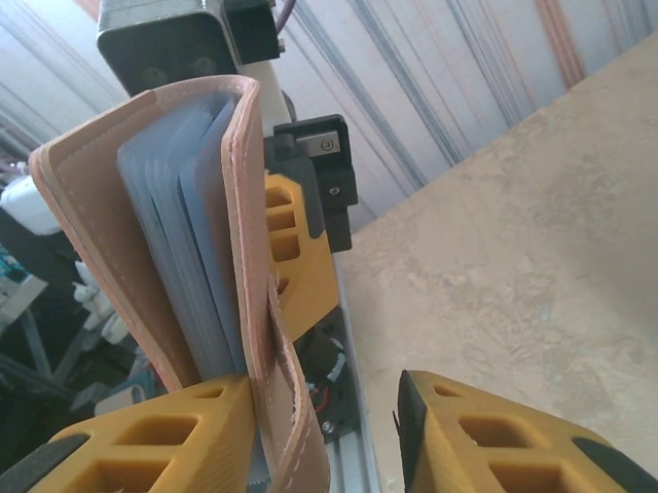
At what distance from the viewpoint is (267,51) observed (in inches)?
5.98

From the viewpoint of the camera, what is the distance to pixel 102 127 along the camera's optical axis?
7.6 cm

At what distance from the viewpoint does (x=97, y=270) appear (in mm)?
71

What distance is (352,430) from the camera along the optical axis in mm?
443

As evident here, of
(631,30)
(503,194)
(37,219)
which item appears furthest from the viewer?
(631,30)

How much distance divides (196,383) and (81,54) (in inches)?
26.99

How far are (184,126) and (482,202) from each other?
53.7 centimetres

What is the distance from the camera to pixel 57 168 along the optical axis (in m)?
0.063

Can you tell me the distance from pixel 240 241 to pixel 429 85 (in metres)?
0.664

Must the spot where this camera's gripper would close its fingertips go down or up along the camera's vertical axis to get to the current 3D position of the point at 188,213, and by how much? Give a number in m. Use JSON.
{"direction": "up", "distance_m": 0.039}

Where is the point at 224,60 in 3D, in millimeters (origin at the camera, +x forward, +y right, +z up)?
(145, -37, 66)

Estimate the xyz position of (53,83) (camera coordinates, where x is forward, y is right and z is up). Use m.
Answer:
(0.617, -0.419, 0.247)

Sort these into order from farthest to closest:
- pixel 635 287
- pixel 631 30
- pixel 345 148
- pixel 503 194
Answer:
pixel 631 30 → pixel 503 194 → pixel 635 287 → pixel 345 148

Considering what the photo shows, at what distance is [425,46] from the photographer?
2.045ft

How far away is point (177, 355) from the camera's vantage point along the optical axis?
0.276ft

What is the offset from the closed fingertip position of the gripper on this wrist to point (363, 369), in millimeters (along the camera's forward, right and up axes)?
(403, 45, -120)

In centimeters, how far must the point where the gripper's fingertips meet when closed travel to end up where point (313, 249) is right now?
6.2

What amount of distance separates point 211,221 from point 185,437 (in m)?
0.039

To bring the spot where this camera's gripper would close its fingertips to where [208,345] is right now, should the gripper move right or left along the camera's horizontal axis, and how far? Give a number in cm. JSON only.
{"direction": "left", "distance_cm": 2.5}

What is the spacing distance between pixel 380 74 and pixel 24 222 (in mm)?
519

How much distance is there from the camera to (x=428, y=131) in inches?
27.44

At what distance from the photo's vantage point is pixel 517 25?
615mm

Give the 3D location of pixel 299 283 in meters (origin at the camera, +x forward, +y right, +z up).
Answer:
(0.140, -0.009, -0.014)

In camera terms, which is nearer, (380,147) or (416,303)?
(416,303)

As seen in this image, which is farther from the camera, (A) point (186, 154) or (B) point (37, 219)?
(B) point (37, 219)

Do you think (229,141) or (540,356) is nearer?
(229,141)

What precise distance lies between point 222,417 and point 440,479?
0.124 ft
